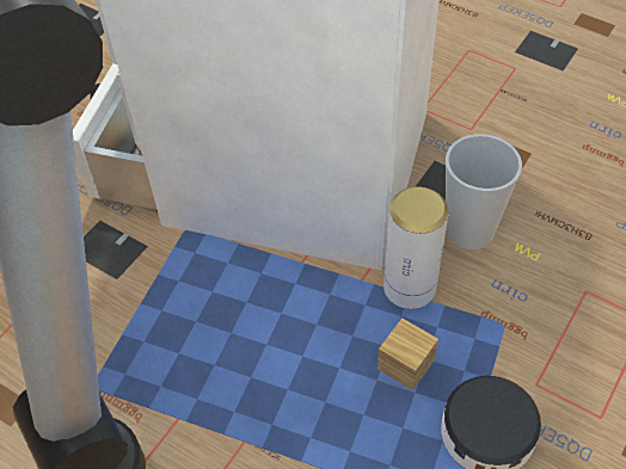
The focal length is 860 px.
does the camera sit more than 20in from the cup at [482, 171]
Write 1 for yes and 0 for no. Answer: 1
Using depth, how far is the block at [406, 353] from the cup at [482, 171]? In inches, please. Digits only. Answer: 8.6
Which is closer to where the photo was taken from, the can at [415, 246] or the surface at [542, 193]? Answer: can at [415, 246]
Quick one: depth of the surface at [503, 156]? In inches, please. Digits only. Answer: 33.4
How far is the block at [406, 353] from where the picture was taken? In inches, please. Digits only. Answer: 30.6
Which is closer: the surface at [423, 255], the surface at [96, 423]? Answer: surface at [96, 423]
